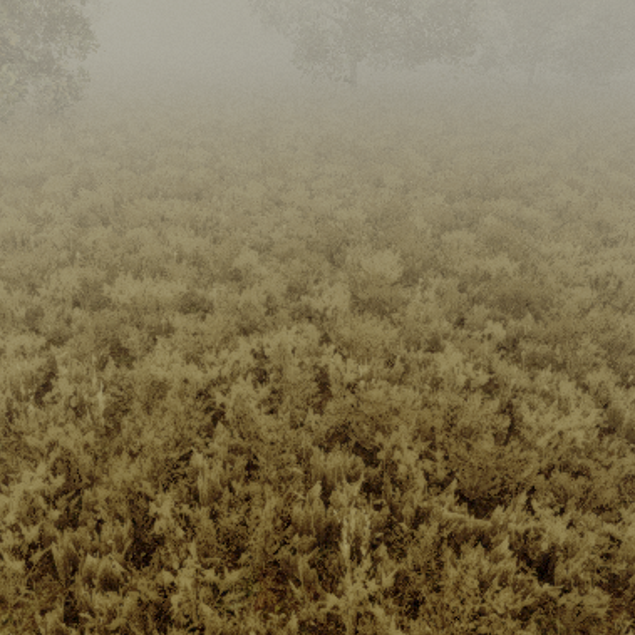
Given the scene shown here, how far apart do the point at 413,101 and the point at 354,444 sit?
28.8 metres

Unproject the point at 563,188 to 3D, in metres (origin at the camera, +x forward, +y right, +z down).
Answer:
(12.69, 5.46, -2.83)

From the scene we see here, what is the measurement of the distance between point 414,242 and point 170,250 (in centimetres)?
402

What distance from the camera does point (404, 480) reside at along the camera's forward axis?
4332 mm

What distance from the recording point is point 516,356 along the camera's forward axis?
22.5ft

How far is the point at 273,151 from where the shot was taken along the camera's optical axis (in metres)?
17.2

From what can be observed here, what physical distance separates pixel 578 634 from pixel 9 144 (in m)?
16.5

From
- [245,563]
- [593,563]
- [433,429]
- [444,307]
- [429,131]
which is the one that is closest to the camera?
[245,563]

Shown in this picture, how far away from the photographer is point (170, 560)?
350 centimetres

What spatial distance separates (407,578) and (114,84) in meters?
34.7

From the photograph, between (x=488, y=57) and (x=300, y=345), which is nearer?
(x=300, y=345)

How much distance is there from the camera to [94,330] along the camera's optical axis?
6.24 m

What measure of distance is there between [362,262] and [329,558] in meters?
5.07

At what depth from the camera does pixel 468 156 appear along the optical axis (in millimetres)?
15013

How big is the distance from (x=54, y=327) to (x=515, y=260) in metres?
7.03

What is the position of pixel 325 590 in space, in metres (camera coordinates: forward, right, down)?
(3.71, 0.05, 1.96)

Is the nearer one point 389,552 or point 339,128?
point 389,552

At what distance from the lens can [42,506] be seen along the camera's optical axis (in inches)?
146

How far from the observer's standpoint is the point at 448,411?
557cm

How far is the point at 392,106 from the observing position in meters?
28.9

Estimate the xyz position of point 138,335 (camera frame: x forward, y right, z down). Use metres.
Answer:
(6.23, -2.15, 0.24)

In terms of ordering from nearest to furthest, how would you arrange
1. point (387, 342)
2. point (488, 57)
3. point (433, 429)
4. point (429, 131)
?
1. point (433, 429)
2. point (387, 342)
3. point (429, 131)
4. point (488, 57)

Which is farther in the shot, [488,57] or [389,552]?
[488,57]
